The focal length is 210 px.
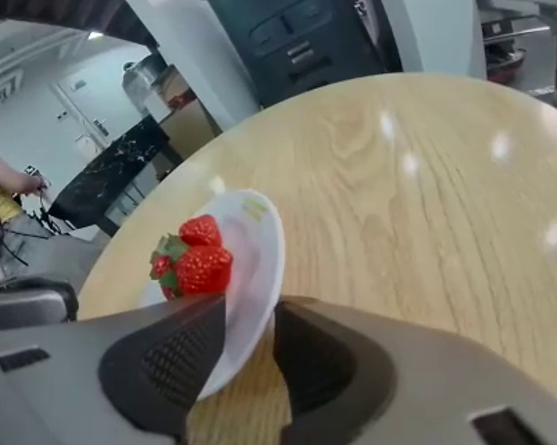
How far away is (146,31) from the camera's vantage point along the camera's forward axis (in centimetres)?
155.4

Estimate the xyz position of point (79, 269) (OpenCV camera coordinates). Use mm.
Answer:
(-658, 187, 524)

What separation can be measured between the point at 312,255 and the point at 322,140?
12.8cm

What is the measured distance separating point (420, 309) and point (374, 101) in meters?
0.212

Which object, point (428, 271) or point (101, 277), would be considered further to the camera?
point (101, 277)

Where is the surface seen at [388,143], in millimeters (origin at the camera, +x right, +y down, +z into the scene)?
(92, -62, 156)

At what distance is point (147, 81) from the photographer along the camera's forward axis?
145.2cm

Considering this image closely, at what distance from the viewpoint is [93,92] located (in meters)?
2.153

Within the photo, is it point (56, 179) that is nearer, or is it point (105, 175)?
point (105, 175)

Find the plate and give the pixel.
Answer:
[257, 255]

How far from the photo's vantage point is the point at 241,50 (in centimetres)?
72.7

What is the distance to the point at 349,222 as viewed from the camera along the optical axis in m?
0.132

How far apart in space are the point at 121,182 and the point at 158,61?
1621mm

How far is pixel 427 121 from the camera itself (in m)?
0.149

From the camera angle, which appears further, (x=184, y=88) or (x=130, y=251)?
(x=184, y=88)

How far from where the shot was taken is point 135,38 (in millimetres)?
1575

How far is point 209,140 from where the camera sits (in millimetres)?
927

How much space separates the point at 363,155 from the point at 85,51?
14.691 ft
